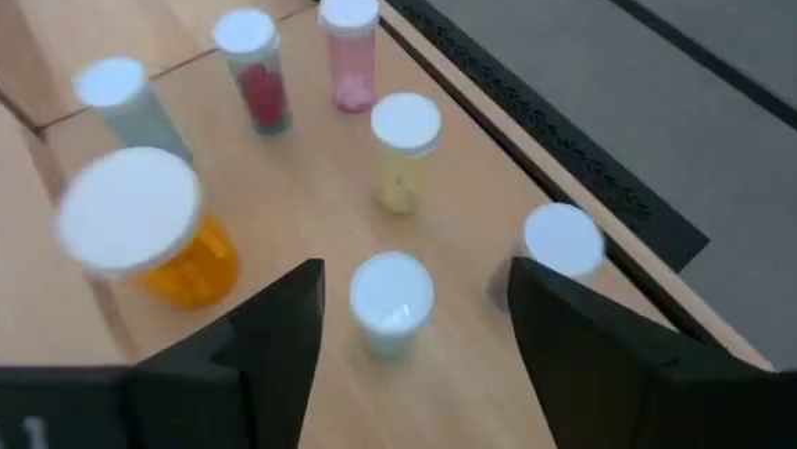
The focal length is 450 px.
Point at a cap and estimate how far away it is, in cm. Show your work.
Location: (128, 217)
Opposite edges: (59, 211), (200, 211)
Span in pixels = 200 - 59 = 141 px
Real span: about 4.7 cm
Depth = focal length * real span / span in pixels = 450 * 4.7 / 141 = 15.0 cm
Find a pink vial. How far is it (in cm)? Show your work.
Location: (350, 6)
Opposite edges: (328, 48), (374, 48)
Span in pixels = 374 - 328 = 46 px
Real span: about 2.1 cm
Depth = focal length * real span / span in pixels = 450 * 2.1 / 46 = 20.5 cm
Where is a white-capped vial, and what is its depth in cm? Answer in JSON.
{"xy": [113, 85], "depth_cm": 17.7}
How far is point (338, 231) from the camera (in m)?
0.216
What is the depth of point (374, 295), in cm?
13.9
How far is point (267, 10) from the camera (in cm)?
35.1
